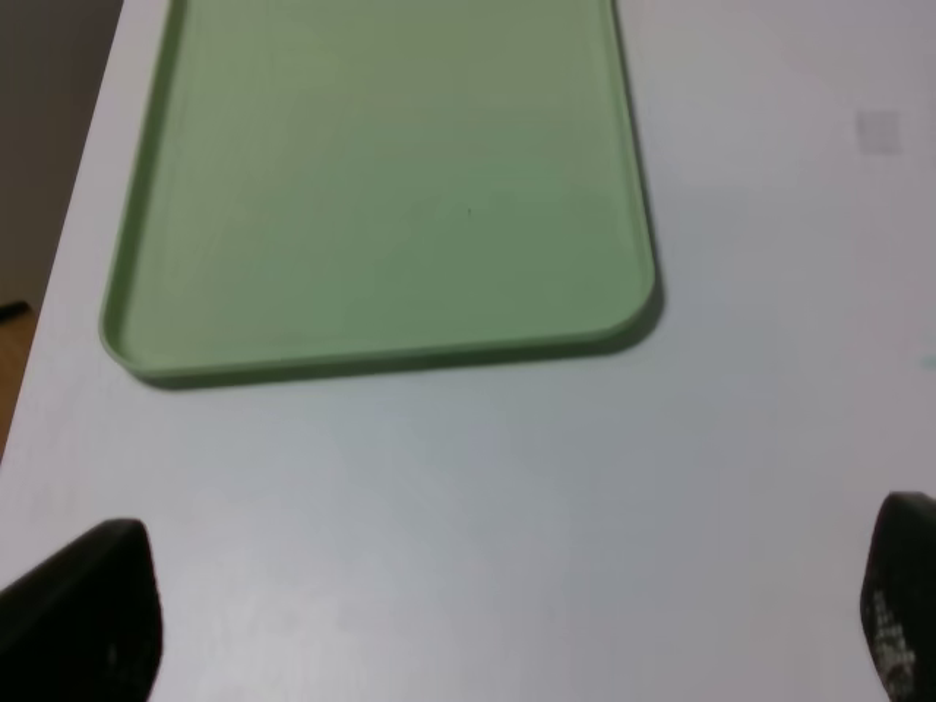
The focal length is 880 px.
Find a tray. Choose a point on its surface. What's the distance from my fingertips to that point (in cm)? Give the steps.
Where the fingertips would meet: at (499, 572), depth: about 12.4 cm
Tray: at (380, 190), depth: about 45.4 cm
Ahead = object depth - fingertip depth = 45.4 - 12.4 = 33.0 cm
Right of the fingertips: about -5.1 cm
Down from the fingertips: about -11.5 cm
Total distance = sqrt(ahead^2 + right^2 + down^2) = sqrt(33.0^2 + (-5.1)^2 + (-11.5)^2) = 35.3 cm
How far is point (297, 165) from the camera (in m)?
0.468
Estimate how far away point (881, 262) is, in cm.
40.7
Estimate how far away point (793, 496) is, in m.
0.356
